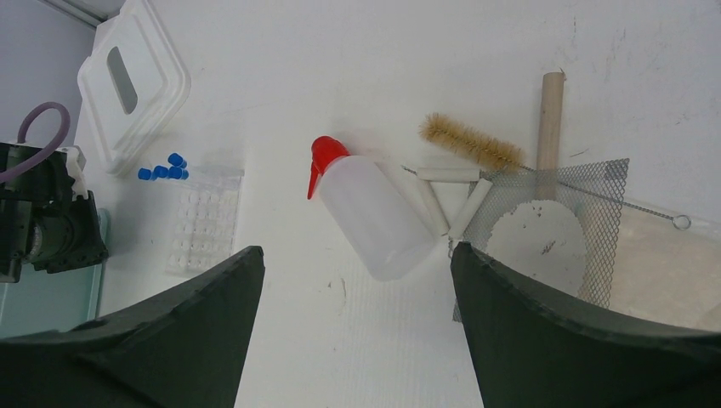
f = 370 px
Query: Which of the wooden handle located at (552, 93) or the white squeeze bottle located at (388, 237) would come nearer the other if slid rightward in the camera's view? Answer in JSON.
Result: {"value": "the white squeeze bottle"}
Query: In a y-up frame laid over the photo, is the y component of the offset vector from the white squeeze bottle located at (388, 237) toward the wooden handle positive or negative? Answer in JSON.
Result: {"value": "positive"}
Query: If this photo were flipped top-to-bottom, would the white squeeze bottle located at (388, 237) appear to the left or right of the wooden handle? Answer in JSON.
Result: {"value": "left"}
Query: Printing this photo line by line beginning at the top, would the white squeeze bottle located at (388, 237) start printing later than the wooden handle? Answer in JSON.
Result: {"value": "yes"}
